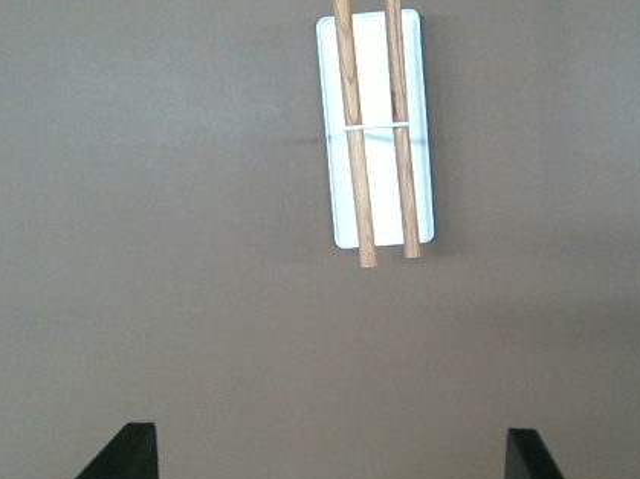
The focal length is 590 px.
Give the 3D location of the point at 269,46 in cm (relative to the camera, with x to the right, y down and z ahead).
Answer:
(-5.2, -20.2, 62.4)

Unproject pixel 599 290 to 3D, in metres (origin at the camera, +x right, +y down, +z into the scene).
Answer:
(0.302, 0.055, 0.614)

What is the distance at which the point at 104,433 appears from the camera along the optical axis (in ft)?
2.318

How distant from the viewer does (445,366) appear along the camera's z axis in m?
0.647

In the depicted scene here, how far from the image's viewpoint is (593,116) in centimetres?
59.2

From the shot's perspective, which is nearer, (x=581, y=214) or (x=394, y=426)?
(x=581, y=214)

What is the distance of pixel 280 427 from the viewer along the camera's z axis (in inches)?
26.78

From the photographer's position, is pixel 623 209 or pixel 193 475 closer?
pixel 623 209

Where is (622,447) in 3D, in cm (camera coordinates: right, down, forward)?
(33.9, 23.4, 63.4)

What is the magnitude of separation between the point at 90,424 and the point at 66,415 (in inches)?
1.19

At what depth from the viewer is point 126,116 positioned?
0.653 meters

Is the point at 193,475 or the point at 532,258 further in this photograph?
the point at 193,475

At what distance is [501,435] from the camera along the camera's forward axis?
0.649 metres

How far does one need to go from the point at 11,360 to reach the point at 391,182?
1.583 feet

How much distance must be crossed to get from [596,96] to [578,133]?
0.136ft

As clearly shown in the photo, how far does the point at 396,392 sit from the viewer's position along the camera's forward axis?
658 mm

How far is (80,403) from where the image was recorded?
705 millimetres

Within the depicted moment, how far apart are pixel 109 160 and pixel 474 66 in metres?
0.403

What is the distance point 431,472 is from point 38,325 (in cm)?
47.6

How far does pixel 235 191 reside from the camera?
650 mm

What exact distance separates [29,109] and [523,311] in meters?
0.578
